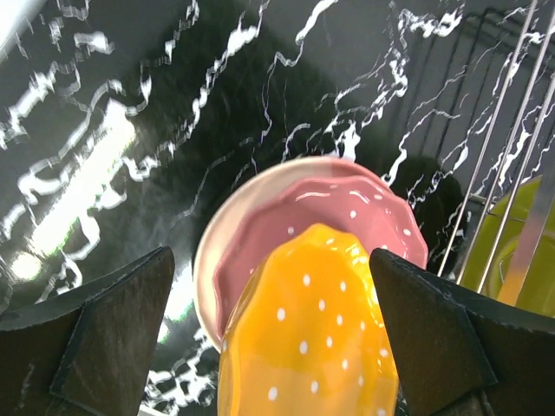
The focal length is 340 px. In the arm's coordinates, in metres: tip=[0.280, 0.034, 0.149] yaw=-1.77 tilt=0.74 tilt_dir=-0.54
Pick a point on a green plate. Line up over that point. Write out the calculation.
Green plate: at (536, 298)
Spot straight below the gripper: (230, 208)
Offset right in the picture ≈ 0.201 m
Offset up in the picture ≈ -0.056 m
Picture right, in the arm's axes = (cos(yaw), sin(yaw)) = (cos(-1.77), sin(-1.77)) = (-0.198, -0.980)
Picture up, in the arm's axes = (-sin(yaw), cos(yaw)) = (0.980, -0.198)
Move = offset right · picture right + offset up · picture up = 0.201 · (-0.198, -0.980) + (-0.056) · (0.980, -0.198) = (-0.095, -0.186) m
New position = tip + move = (0.280, 0.034) + (-0.095, -0.186) = (0.185, -0.152) m
Distance to move = √((-0.095)² + (-0.186)²) = 0.209 m
Lined up before moving (within 0.02 m)? 0.209 ≥ 0.02, so no
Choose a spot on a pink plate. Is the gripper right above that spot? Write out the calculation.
Pink plate: at (357, 205)
Spot straight below the gripper: (230, 208)
Offset right in the picture ≈ 0.107 m
Offset up in the picture ≈ -0.001 m
Picture right, in the arm's axes = (cos(yaw), sin(yaw)) = (cos(-1.77), sin(-1.77)) = (-0.198, -0.980)
Picture up, in the arm's axes = (-sin(yaw), cos(yaw)) = (0.980, -0.198)
Move = offset right · picture right + offset up · picture up = 0.107 · (-0.198, -0.980) + (-0.001) · (0.980, -0.198) = (-0.022, -0.105) m
New position = tip + move = (0.280, 0.034) + (-0.022, -0.105) = (0.258, -0.071) m
Distance to move = √((-0.022)² + (-0.105)²) = 0.107 m
Lined up (within 0.02 m)? 0.107 ≥ 0.02, so no
